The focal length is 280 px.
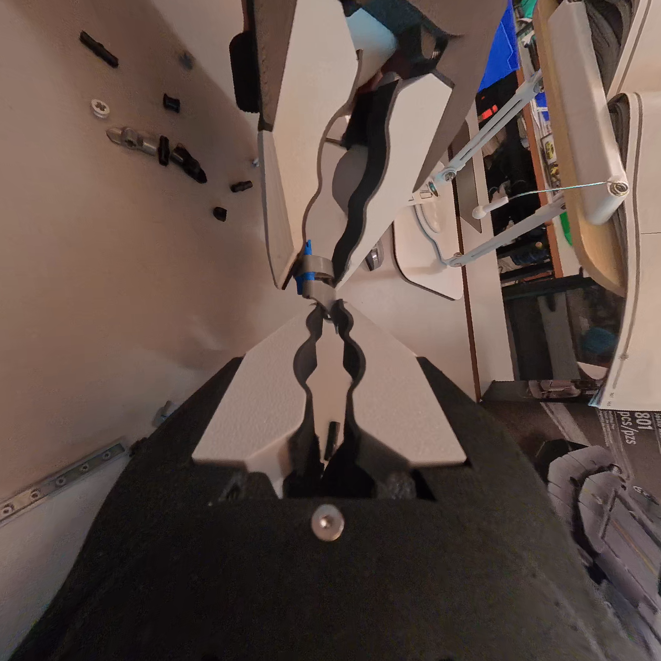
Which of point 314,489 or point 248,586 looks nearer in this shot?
point 248,586

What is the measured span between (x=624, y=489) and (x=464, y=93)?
0.398 meters

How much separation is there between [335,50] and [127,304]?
0.145 meters

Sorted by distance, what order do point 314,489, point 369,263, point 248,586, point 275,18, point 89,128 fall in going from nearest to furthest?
point 248,586 → point 275,18 → point 89,128 → point 314,489 → point 369,263

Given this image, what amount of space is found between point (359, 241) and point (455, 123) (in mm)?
66

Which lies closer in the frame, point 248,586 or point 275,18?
point 248,586

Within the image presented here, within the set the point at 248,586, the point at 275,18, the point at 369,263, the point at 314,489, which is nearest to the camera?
the point at 248,586

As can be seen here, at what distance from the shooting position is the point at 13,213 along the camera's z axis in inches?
4.83

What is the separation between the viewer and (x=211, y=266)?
0.178m

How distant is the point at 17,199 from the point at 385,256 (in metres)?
0.274

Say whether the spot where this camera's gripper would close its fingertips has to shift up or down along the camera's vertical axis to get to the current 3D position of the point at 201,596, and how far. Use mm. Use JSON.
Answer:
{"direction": "down", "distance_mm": 54}

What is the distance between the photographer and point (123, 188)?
0.152 metres

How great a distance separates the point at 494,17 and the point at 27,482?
26.2cm

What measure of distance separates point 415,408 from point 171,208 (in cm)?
17.7

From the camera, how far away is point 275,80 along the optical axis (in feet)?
0.302

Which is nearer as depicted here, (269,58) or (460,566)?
(460,566)

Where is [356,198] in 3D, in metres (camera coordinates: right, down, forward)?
(0.012, -0.062, 0.131)

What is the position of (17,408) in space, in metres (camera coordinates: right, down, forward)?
(-0.129, 0.032, 0.115)

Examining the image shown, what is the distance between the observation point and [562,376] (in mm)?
1029

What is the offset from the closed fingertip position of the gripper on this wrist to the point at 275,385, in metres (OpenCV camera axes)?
(-0.017, 0.031, -0.070)

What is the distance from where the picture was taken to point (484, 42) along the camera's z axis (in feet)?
0.365

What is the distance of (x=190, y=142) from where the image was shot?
181 mm

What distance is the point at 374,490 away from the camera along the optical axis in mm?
197

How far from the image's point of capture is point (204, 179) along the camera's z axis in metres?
0.181

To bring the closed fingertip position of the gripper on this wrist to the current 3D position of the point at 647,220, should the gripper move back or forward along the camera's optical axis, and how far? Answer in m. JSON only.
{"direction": "forward", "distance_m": 0.050}

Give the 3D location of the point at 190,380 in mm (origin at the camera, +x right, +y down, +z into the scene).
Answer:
(-80, 29, 159)

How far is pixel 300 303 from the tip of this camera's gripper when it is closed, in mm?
72
